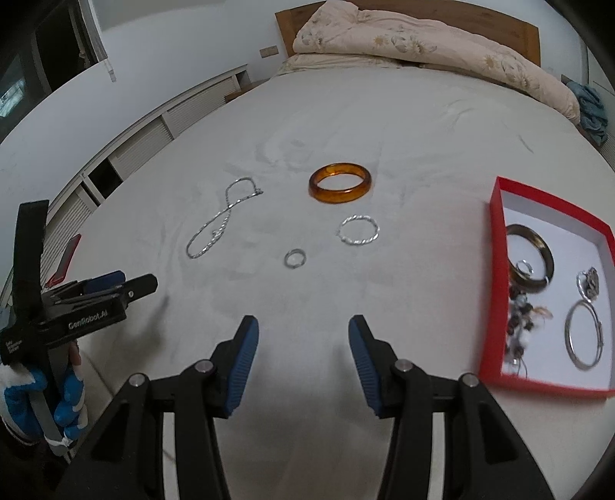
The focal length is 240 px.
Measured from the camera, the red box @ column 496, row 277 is 0.144 m away.
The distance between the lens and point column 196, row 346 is 0.184 m.
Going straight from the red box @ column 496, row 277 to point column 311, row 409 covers 0.174 m.
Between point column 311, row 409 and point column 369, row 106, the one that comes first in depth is point column 311, row 409.
